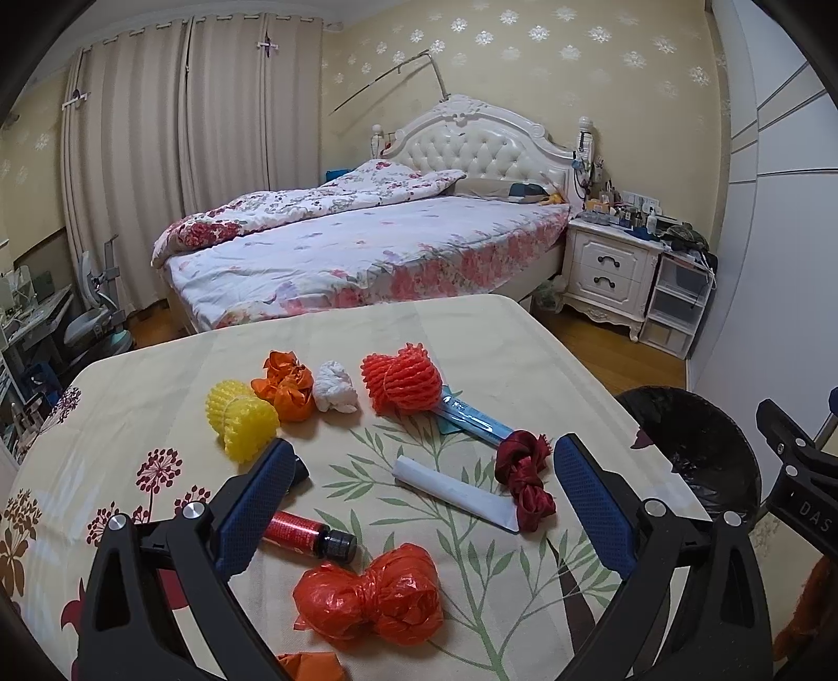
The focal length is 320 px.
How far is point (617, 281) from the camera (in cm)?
144.3
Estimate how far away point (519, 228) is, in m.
1.139
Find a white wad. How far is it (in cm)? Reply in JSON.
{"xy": [337, 388], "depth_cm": 25.4}
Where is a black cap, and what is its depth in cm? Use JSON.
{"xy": [340, 547], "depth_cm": 15.5}
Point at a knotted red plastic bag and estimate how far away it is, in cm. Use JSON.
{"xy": [370, 597], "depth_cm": 11.9}
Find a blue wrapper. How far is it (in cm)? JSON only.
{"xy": [477, 419], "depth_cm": 24.8}
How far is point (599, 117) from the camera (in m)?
1.356
